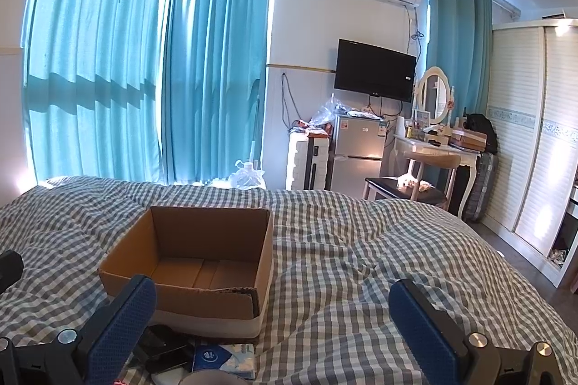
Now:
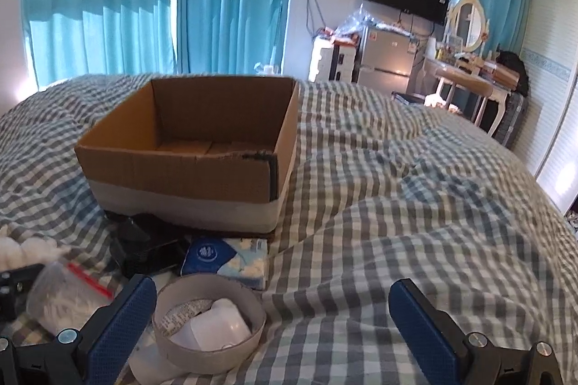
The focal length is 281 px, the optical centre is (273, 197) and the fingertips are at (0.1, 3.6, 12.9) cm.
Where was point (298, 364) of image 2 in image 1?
out of view
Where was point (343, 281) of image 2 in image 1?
[309, 371]
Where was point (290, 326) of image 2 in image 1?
out of view
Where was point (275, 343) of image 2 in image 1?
out of view
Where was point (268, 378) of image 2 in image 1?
out of view
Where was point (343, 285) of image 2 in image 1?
[309, 374]
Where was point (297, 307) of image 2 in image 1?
out of view
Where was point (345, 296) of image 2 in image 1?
[310, 382]
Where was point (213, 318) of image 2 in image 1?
out of view
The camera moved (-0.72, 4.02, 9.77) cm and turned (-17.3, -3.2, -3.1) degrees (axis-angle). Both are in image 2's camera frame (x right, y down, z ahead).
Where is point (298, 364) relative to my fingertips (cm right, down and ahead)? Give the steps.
In image 1: out of view, so can't triangulate
Estimated depth ~ 14.6 cm
Right of the camera ~ 1.5 cm
Down from the camera ~ 10.0 cm
Offset = (right, down, depth) - fingertips = (1.5, 10.0, 14.6) - (0.1, 3.6, 12.9) = (1.4, 6.4, 1.7) cm
If I closed now, would that point be between the fingertips? no
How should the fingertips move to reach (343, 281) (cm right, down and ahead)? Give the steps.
In image 1: (309, 371)
Lens distortion: significant, but it mostly cancels in the depth
Corrected for the turn = (309, 371) rotated by (17.3, 3.2, 3.1) degrees = (313, 272)
Parallax in x = 313 - 343 = -30 px
Pixels from centre = 313 - 273 = 40 px
Depth = (focal length * move right - pixels from centre * move ahead) / parallax = (281 * (-0.72) - 40 * 9.77) / (-30) = (-202.32 - 390.8) / (-30) = -593.12 / (-30) = 19.8 cm
Right of the camera ~ 5.2 cm
Down from the camera ~ 6.2 cm
Offset = (right, down, depth) - fingertips = (5.2, 6.2, 19.8) - (0.1, 3.6, 12.9) = (5.1, 2.6, 6.9) cm
If I closed now, would that point be between the fingertips? no
